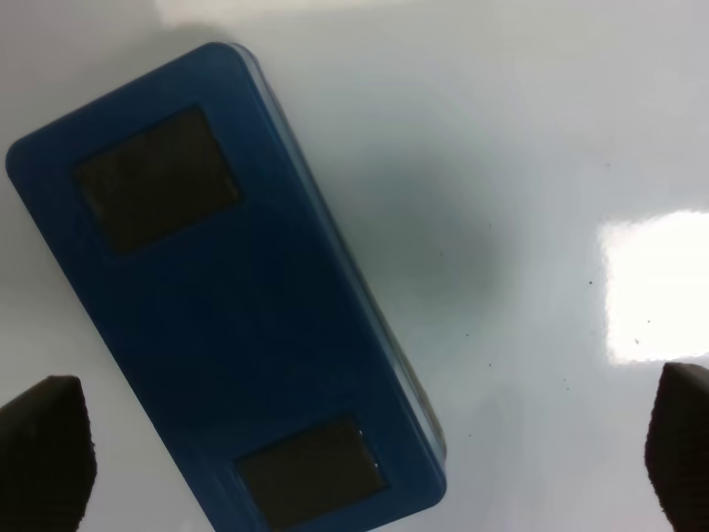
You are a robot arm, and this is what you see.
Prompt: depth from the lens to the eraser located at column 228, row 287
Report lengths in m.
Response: The eraser located at column 228, row 287 sits about 0.14 m away.

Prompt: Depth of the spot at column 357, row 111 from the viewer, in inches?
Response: It's about 6 in away.

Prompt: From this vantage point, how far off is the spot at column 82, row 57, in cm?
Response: The depth is 16 cm.

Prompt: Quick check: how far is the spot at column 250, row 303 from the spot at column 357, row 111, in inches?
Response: I'd say 2 in.

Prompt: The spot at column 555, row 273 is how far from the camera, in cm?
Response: The depth is 16 cm.

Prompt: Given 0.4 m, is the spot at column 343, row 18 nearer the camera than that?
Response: Yes.

